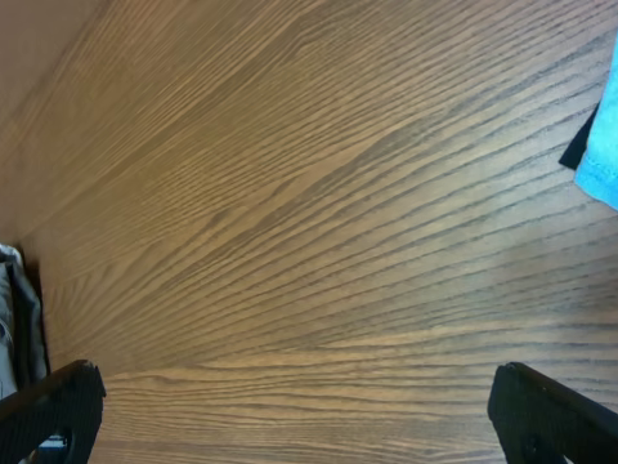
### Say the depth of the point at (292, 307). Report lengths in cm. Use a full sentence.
From where the picture was taken, the point at (292, 307) is about 30.8 cm away.

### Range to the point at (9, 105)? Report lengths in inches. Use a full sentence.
In camera coordinates, the point at (9, 105) has a depth of 21.2 in.

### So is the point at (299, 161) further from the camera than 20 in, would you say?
no

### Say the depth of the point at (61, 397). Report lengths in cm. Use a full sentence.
Measured from the camera, the point at (61, 397) is 7.8 cm away.

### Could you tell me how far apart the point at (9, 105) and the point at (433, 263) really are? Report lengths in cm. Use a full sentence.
Between the point at (9, 105) and the point at (433, 263), the distance is 58.5 cm.

